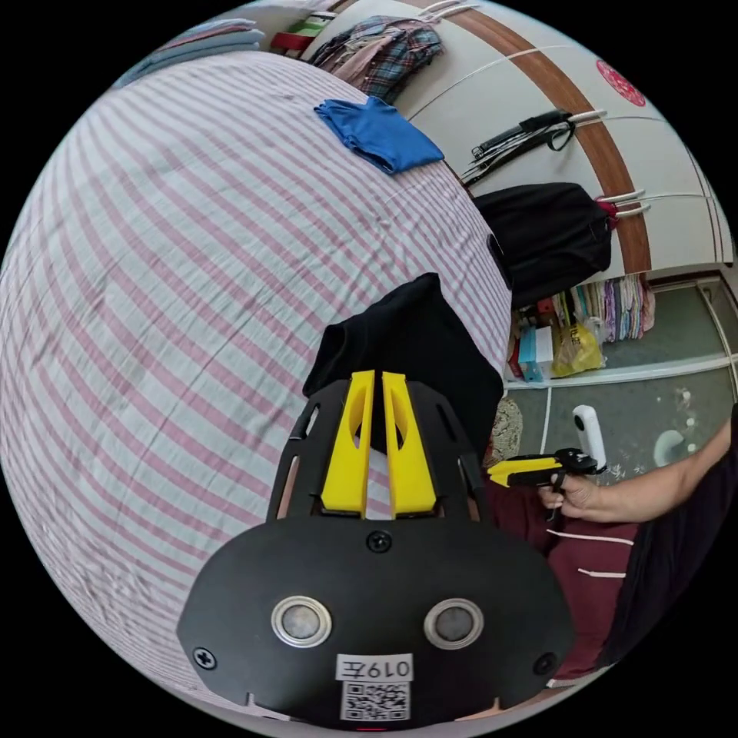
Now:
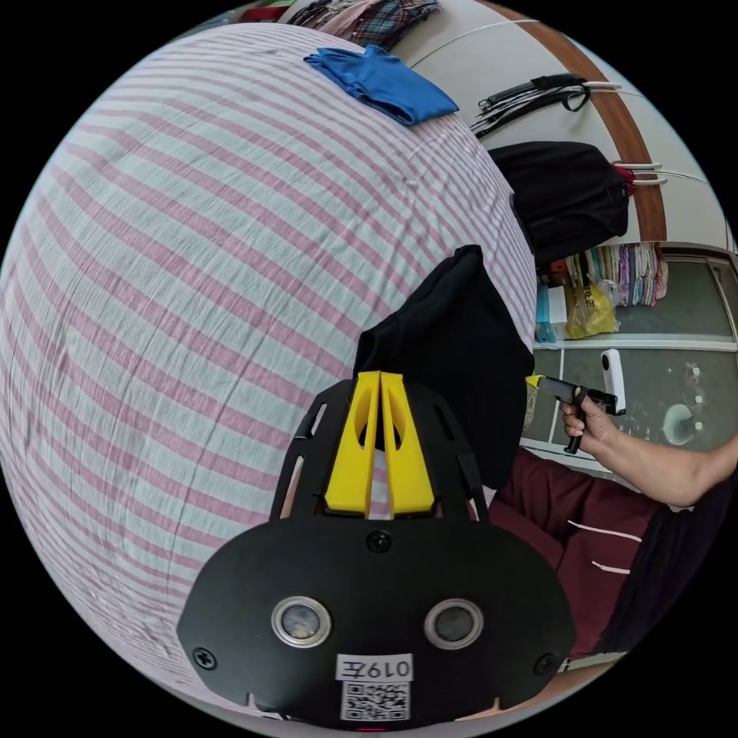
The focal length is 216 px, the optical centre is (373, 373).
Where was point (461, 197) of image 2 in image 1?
[431, 235]
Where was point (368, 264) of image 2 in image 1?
[337, 280]
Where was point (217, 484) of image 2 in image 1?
[192, 421]
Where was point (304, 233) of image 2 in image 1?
[291, 252]
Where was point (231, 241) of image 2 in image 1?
[240, 251]
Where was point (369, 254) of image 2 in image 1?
[339, 272]
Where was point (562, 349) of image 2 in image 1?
[549, 388]
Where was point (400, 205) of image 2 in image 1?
[371, 239]
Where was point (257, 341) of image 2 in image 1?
[246, 319]
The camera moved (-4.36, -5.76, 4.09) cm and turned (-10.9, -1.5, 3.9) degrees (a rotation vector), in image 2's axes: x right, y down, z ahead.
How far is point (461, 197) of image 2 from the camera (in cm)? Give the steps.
Match in image 1: (431, 235)
Lens distortion: too large to triangulate
Depth ≈ 27.1 cm
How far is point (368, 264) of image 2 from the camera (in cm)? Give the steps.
Match in image 1: (337, 280)
Lens distortion: too large to triangulate
Depth ≈ 18.9 cm
